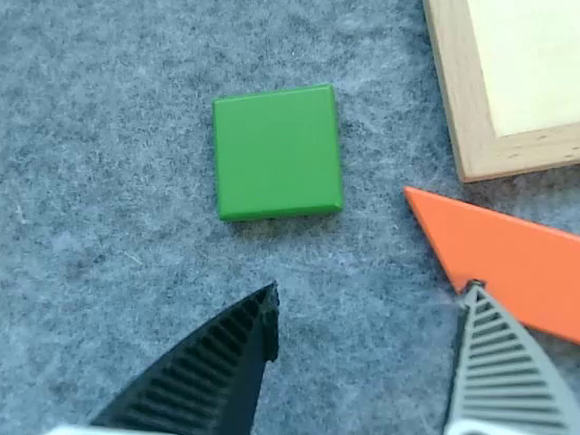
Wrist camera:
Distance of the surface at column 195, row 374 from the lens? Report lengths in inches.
3.7 inches.
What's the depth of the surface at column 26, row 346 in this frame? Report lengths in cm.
14.4 centimeters.
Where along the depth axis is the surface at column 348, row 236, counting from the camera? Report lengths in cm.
13.3 centimeters.
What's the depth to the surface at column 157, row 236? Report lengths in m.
0.142 meters.
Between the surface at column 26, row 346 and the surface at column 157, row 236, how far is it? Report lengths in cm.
5.2 centimeters.
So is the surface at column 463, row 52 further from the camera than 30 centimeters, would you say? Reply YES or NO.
NO.
